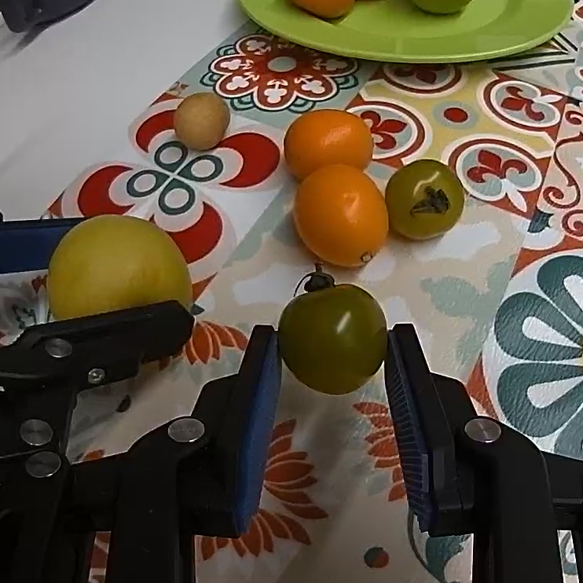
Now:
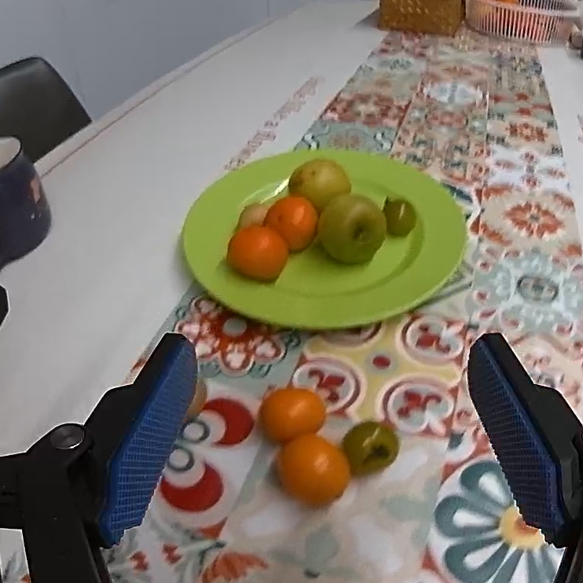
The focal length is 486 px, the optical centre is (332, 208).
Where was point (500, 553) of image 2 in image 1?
[578, 393]
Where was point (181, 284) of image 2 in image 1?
[231, 27]
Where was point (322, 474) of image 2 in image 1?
[349, 219]
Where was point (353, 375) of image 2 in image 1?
[418, 122]
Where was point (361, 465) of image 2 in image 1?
[407, 217]
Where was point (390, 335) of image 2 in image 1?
[471, 89]
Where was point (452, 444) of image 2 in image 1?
[534, 226]
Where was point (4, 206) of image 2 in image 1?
out of view
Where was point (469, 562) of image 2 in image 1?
[533, 396]
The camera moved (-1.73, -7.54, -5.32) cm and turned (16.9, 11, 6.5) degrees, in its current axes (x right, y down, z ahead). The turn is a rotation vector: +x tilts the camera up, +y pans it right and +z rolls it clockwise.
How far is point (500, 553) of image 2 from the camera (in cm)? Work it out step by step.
Same point in image 1: (578, 393)
Lens distortion: too large to triangulate
Depth by eye ≈ 18.4 cm
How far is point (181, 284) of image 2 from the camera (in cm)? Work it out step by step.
Same point in image 1: (231, 27)
Lens distortion: too large to triangulate
Depth by eye ≈ 34.9 cm
